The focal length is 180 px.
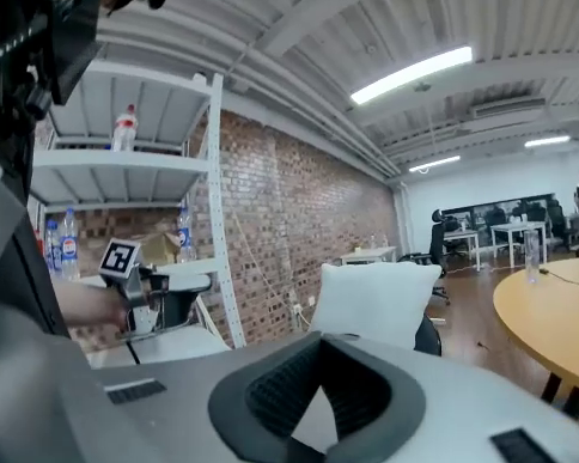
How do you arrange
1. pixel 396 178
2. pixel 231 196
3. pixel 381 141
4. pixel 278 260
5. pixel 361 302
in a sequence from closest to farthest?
pixel 361 302 < pixel 231 196 < pixel 278 260 < pixel 381 141 < pixel 396 178

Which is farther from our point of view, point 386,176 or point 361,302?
point 386,176

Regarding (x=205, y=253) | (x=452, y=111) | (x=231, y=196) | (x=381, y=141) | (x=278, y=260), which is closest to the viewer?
(x=205, y=253)

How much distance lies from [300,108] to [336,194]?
4.353ft

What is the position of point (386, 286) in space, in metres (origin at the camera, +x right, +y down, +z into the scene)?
(0.257, 0.148, 0.420)

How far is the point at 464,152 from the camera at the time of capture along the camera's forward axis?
2.841 meters

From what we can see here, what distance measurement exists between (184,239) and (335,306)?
663 millimetres

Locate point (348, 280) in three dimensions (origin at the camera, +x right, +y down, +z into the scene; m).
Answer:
(0.175, 0.148, 0.505)

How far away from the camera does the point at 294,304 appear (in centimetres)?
178.9

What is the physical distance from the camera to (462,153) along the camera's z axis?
2.900 metres

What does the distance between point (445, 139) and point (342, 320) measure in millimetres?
4088

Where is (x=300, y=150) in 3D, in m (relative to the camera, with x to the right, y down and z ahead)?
(0.126, -1.064, 2.254)

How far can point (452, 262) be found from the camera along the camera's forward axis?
311.3 cm

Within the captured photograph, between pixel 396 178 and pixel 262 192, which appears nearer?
pixel 262 192

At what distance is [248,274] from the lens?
1.522 meters

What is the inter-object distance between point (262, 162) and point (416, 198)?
14.303 feet

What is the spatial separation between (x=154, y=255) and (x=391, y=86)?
225.3cm

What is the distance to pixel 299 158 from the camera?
221.7 centimetres

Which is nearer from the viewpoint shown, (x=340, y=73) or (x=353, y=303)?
(x=353, y=303)

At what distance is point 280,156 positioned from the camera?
1.989 m

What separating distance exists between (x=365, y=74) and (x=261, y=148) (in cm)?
163.5

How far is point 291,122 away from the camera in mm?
2182

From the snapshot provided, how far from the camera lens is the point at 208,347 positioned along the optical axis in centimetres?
78.6
